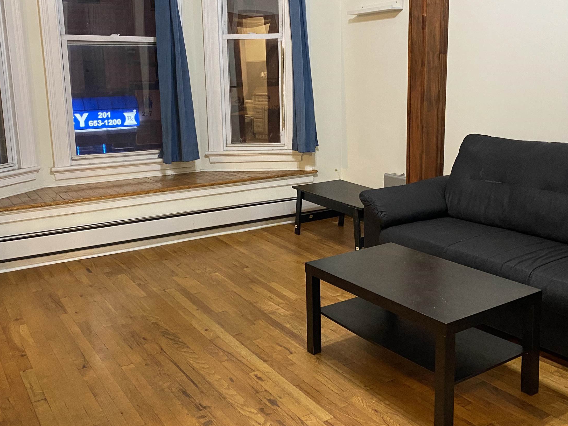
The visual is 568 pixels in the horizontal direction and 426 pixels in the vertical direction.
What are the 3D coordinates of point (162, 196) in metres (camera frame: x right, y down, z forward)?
(-0.93, -0.13, 4.48)

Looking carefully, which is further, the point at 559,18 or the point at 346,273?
the point at 559,18

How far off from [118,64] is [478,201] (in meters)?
3.09

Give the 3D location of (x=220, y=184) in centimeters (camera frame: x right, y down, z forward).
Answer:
(-51, -23, 466)

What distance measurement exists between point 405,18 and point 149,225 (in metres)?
2.55

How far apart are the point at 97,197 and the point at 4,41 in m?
1.29

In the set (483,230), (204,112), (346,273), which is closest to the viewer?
(346,273)

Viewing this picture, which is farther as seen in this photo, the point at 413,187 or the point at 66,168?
the point at 66,168

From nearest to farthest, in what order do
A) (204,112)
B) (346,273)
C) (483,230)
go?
(346,273) < (483,230) < (204,112)

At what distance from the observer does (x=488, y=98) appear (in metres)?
3.87

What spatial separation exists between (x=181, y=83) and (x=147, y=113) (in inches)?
19.0

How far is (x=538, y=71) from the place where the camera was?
3508 mm

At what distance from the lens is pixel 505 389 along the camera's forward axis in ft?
7.77

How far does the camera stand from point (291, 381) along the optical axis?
8.16 feet

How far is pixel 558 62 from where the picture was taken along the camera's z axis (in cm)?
337

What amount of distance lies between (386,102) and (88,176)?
2502 mm

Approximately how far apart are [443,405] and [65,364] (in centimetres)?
170

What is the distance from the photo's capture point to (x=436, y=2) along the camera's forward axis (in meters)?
3.96

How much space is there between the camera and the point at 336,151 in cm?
529

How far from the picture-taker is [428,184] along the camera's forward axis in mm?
3586

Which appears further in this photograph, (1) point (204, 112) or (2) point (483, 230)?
(1) point (204, 112)

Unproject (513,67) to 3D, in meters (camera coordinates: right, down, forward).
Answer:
(1.50, -0.95, 3.67)

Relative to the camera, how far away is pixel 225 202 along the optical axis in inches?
187
